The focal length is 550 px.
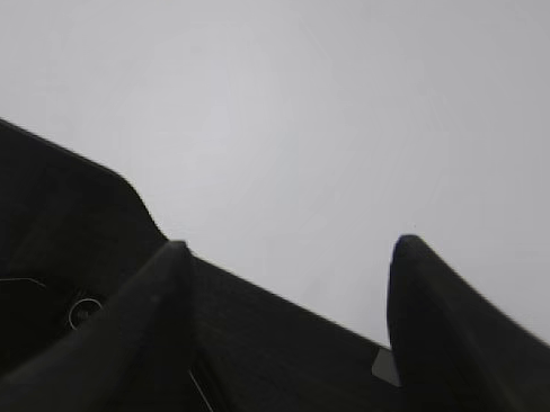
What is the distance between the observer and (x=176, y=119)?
33.1 cm

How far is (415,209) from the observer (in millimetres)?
316

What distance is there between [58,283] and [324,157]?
0.745 m

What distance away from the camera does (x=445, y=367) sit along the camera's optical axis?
87mm

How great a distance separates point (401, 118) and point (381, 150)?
0.025 metres

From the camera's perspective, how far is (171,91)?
0.335 m

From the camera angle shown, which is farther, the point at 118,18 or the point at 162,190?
the point at 118,18

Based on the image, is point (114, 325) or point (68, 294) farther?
point (68, 294)

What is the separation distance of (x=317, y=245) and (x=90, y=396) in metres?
0.247

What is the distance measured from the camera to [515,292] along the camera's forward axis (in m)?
0.305

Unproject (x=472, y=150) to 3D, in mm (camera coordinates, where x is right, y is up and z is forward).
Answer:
(118, 33, 325)

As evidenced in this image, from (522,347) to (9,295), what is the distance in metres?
0.910

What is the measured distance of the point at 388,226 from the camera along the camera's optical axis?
12.35 inches

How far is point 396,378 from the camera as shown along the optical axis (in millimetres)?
939

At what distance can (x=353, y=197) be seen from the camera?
318 millimetres

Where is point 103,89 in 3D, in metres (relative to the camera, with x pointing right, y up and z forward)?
(-0.104, 0.071, 0.336)

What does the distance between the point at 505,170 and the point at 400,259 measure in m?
0.242

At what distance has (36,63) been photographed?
341 mm

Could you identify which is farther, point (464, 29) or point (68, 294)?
point (68, 294)

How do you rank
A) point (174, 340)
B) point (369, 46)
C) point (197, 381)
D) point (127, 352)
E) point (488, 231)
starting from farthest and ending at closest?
point (197, 381) > point (369, 46) > point (488, 231) > point (174, 340) > point (127, 352)

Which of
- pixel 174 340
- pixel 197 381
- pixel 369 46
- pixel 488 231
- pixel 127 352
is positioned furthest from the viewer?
pixel 197 381

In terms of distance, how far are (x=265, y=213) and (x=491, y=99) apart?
15.7 centimetres

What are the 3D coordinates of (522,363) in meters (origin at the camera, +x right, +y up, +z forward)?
(0.033, -0.021, 0.074)
